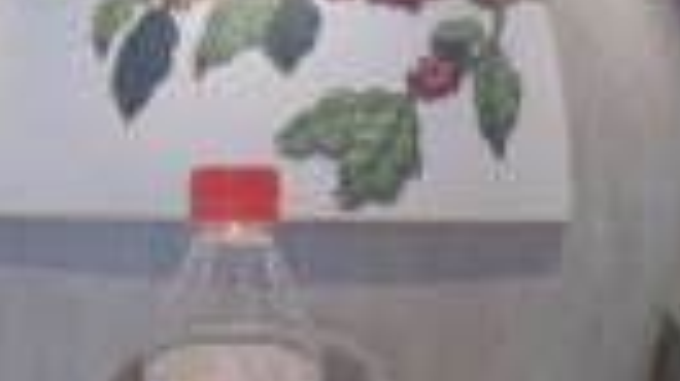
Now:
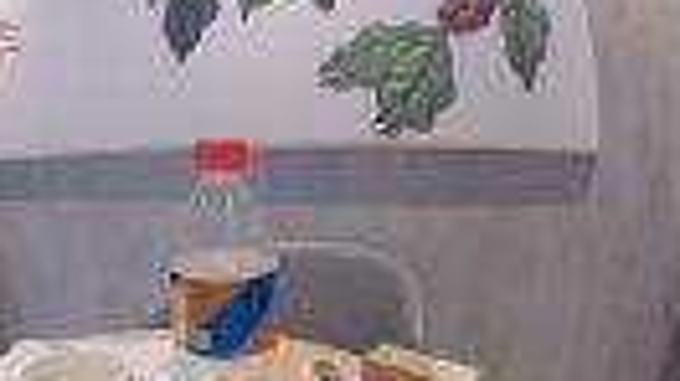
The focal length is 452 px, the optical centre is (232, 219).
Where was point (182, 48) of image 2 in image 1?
[131, 107]
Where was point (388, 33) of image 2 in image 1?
[353, 99]
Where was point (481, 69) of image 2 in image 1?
[450, 138]
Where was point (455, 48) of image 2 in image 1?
[424, 116]
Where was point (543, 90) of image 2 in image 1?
[514, 158]
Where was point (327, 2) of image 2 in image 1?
[288, 64]
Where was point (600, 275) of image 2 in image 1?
[568, 344]
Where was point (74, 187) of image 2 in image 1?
[7, 251]
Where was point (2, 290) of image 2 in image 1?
out of view
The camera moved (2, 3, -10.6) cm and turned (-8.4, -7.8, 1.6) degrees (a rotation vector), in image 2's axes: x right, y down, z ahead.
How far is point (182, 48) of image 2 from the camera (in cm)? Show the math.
Match in image 1: (131, 107)
Lens distortion: too large to triangulate
Depth by eye ≈ 128.8 cm
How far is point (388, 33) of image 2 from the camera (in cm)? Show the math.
Match in image 1: (353, 99)
Lens distortion: too large to triangulate
Depth by eye ≈ 111.0 cm
